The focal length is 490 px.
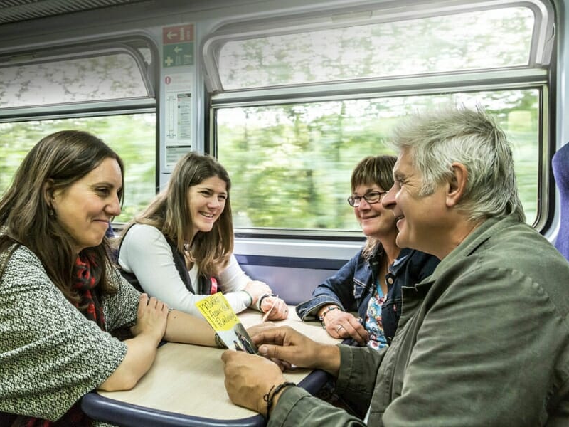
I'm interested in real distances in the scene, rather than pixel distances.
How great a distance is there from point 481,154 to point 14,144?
12.2ft

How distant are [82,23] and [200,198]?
5.91 feet

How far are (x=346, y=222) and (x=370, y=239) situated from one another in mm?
689

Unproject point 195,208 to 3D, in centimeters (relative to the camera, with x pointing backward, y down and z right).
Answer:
(-242, -3, -44)

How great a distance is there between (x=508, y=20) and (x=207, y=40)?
1.72 meters

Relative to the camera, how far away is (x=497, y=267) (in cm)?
87

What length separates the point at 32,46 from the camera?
350 cm

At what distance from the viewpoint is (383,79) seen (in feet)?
9.21

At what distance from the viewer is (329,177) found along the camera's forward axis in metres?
2.97

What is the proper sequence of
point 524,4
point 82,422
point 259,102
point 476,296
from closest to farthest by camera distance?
point 476,296, point 82,422, point 524,4, point 259,102

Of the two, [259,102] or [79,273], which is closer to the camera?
[79,273]

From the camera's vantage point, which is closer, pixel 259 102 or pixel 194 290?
pixel 194 290

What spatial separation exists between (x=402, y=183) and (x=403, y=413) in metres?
0.53

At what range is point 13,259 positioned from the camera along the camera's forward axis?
1227 millimetres

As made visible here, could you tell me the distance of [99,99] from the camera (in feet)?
11.3

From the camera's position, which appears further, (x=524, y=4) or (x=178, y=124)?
(x=178, y=124)

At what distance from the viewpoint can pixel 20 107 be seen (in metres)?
3.69

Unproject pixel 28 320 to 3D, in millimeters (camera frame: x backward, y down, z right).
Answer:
(-1172, 261, -625)

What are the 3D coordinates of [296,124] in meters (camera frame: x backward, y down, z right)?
(-3.02, -0.55, 0.08)

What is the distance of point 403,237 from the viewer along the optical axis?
1.24m

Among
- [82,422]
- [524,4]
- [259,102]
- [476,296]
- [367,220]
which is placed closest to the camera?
[476,296]

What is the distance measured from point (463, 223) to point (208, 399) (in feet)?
2.43

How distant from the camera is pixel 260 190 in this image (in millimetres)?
3128
